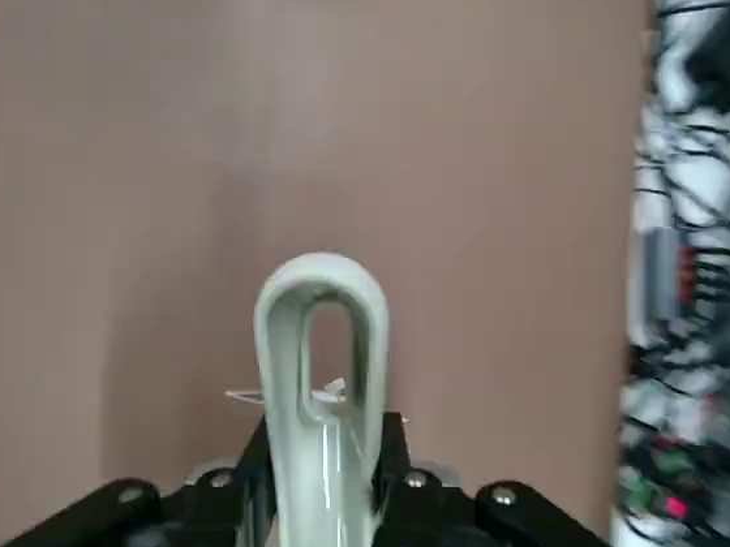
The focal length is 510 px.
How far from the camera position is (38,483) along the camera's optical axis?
360mm

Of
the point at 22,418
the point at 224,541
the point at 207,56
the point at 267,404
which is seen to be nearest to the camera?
the point at 224,541

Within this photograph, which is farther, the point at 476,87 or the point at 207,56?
the point at 476,87

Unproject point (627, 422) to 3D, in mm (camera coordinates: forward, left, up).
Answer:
(512, -267, -152)

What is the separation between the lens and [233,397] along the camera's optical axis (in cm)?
40.1

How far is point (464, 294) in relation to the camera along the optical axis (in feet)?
1.50

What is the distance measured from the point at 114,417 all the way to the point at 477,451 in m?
0.31

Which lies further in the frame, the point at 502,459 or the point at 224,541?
the point at 502,459

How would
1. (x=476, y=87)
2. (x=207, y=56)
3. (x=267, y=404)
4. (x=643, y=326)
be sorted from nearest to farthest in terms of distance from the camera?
(x=267, y=404) < (x=207, y=56) < (x=476, y=87) < (x=643, y=326)

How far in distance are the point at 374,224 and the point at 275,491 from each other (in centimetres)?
32.1

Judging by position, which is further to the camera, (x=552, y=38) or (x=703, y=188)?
(x=703, y=188)

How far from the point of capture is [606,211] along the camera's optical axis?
50.3 centimetres

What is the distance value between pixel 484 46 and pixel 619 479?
0.45m

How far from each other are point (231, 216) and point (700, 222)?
1.594 feet

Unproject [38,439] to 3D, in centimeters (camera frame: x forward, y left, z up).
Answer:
(36.1, 23.7, -12.1)

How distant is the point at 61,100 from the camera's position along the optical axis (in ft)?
1.22

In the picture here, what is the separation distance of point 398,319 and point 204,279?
0.17 meters

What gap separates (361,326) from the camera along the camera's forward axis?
0.12 metres

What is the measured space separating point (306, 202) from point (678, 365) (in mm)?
416

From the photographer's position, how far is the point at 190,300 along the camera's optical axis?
1.290ft

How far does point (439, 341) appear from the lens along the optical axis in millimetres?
452

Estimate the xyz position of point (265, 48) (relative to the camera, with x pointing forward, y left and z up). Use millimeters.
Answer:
(413, 82, 184)

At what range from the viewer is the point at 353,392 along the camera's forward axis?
5.54 inches
